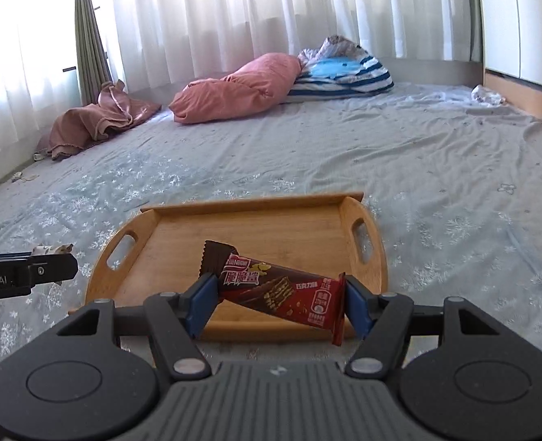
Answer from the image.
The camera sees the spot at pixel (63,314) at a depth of 12.8in.
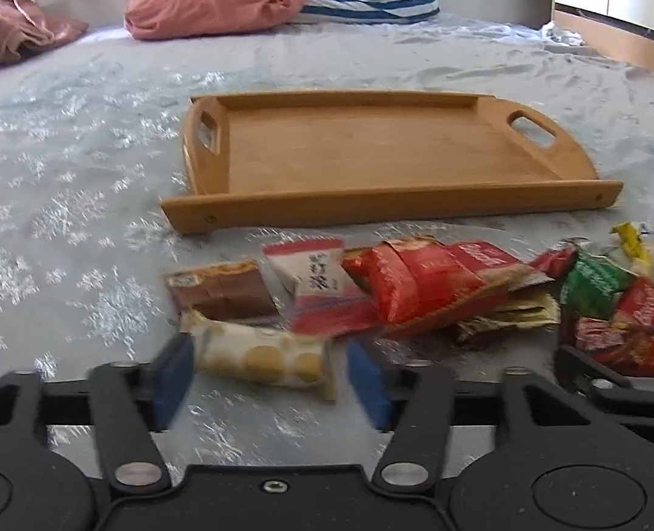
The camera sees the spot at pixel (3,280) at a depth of 9.1in.
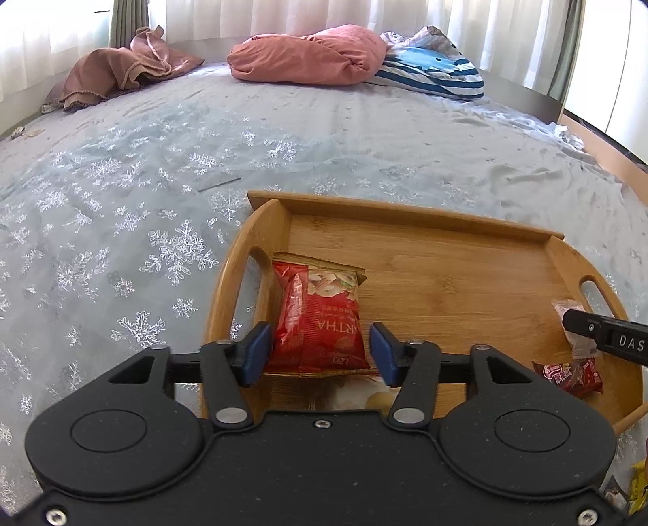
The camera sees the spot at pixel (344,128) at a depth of 20.3in.
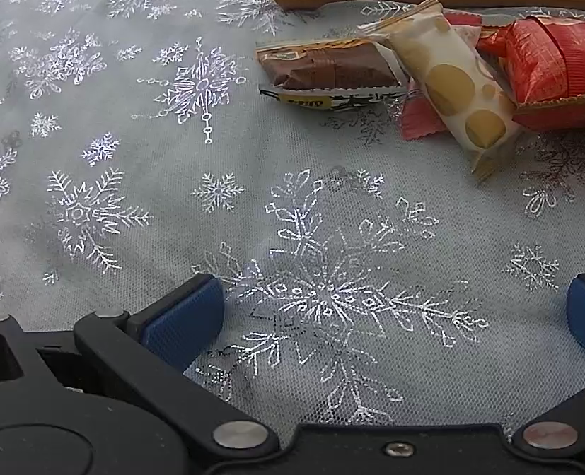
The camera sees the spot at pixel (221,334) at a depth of 5.8in.
